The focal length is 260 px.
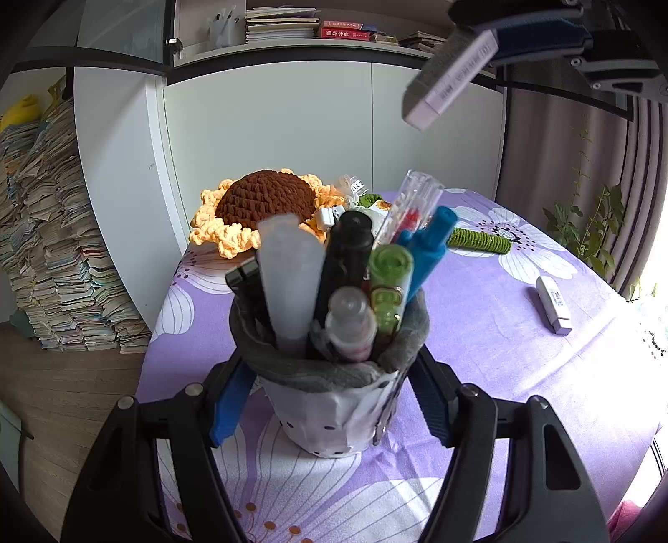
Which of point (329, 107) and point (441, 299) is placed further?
point (329, 107)

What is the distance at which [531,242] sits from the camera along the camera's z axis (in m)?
0.326

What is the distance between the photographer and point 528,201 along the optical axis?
725 mm

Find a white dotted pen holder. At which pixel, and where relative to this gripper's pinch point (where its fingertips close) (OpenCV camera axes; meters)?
(334, 414), offset (0.000, 0.013, -0.053)

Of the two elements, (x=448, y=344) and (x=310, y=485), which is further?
(x=448, y=344)

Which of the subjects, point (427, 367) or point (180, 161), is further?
point (180, 161)

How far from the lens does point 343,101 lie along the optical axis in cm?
53.8

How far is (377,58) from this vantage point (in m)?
0.496

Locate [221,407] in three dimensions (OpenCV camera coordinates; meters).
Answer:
(-0.037, 0.044, 0.070)

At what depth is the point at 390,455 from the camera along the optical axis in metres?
0.119

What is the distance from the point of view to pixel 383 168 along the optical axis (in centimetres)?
67.3

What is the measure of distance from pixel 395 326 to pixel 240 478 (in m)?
0.131

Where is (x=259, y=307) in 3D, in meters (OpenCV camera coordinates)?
(-0.024, 0.011, 0.077)

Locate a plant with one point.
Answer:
[593, 226]

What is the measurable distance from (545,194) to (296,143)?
833mm

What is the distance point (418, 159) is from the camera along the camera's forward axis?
2.238ft

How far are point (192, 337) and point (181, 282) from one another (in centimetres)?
9.6

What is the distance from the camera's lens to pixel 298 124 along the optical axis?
0.547 metres

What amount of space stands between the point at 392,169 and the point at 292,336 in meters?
0.710

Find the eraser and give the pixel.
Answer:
[451, 79]

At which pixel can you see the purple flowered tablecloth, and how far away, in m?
(480, 355), 0.173 m
